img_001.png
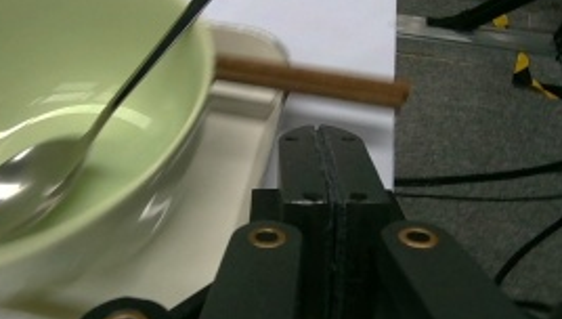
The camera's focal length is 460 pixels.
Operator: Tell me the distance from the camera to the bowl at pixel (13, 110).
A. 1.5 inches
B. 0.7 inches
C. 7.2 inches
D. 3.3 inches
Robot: C.
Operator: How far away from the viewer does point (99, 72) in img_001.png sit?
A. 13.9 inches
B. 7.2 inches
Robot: B.
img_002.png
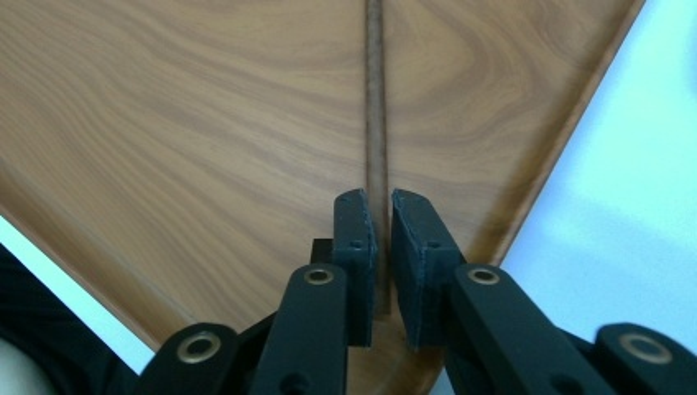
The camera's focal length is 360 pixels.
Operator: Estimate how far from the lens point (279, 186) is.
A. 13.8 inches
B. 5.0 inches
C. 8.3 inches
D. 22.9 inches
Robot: B.
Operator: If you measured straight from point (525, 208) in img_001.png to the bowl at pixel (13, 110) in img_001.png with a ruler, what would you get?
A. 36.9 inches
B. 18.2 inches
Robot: A.
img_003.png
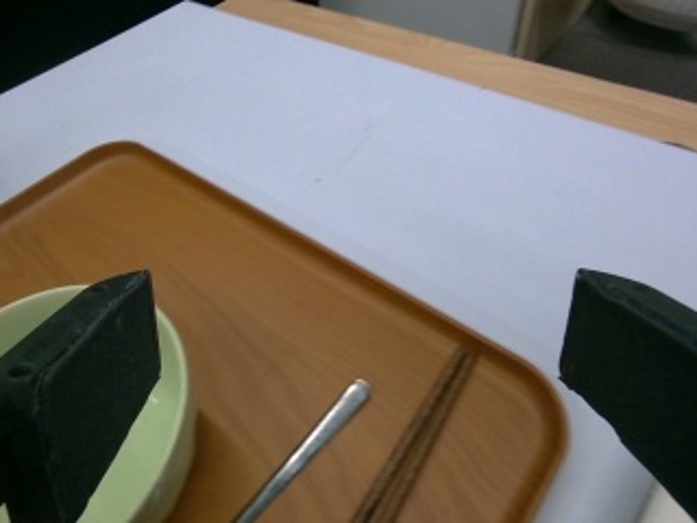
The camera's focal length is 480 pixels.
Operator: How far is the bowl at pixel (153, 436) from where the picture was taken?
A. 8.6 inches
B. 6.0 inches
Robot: A.
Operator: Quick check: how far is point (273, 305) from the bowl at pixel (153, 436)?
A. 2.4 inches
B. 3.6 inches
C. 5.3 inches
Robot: B.
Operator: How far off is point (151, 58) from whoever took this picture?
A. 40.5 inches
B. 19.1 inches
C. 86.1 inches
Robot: B.
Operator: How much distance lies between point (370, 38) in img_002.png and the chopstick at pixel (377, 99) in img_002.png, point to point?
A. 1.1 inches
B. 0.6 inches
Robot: A.
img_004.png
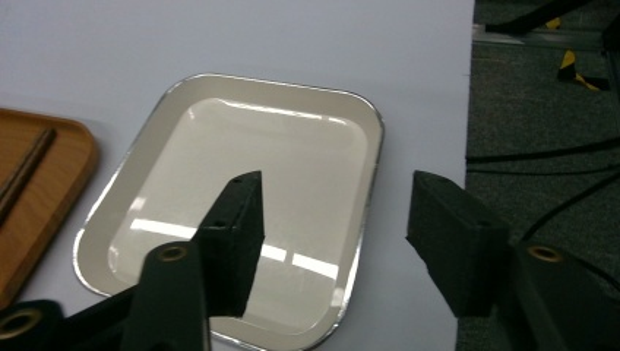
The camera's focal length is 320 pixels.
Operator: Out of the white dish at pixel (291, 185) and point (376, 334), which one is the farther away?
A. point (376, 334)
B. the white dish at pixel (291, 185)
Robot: B.
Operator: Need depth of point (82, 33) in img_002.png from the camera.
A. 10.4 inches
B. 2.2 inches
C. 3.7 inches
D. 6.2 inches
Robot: D.
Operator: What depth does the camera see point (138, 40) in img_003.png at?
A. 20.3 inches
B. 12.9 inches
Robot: A.
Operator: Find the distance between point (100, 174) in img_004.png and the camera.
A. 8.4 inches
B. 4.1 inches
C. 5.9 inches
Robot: A.
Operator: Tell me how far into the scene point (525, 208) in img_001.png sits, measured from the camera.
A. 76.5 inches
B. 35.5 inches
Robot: B.
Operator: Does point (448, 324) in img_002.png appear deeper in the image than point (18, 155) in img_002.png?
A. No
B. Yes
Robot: A.
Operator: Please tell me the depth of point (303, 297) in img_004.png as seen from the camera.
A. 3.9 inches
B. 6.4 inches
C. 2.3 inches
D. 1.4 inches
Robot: B.
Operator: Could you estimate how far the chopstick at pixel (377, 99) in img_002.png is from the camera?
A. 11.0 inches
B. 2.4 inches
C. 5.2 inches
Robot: C.
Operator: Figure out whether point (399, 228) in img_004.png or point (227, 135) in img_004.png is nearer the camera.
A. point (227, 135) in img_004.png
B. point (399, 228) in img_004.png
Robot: B.
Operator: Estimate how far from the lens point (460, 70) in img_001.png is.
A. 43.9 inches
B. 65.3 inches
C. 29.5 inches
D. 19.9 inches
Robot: A.
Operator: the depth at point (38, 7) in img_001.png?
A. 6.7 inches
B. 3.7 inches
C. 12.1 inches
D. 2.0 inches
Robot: A.
